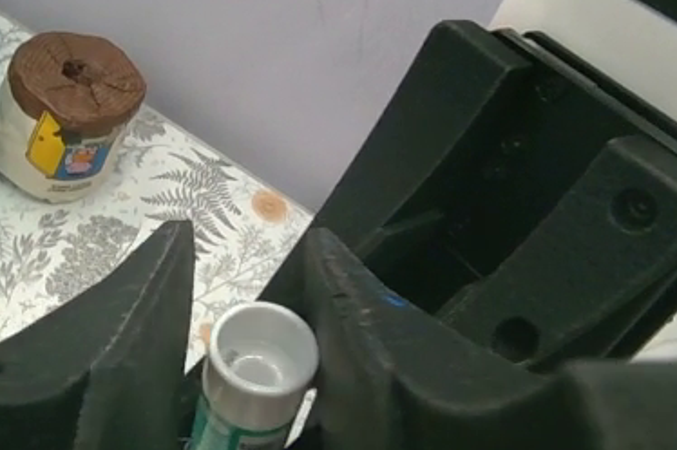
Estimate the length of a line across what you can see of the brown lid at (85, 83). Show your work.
True span ~ 11.2 cm
Edge pixels: (12, 63), (142, 100)
Span in the image = sqrt((142 - 12)**2 + (100 - 63)**2) = 135 px
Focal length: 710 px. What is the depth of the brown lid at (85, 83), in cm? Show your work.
Depth = focal length * true span / span in the image = 710 * 11.2 / 135 = 58.9 cm
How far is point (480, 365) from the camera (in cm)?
7.7
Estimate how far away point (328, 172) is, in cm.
78.1
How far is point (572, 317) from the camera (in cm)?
13.0
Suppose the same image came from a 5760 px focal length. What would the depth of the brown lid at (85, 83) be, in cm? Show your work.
Depth = focal length * true span / span in the image = 5760 * 11.2 / 135 = 477.9 cm
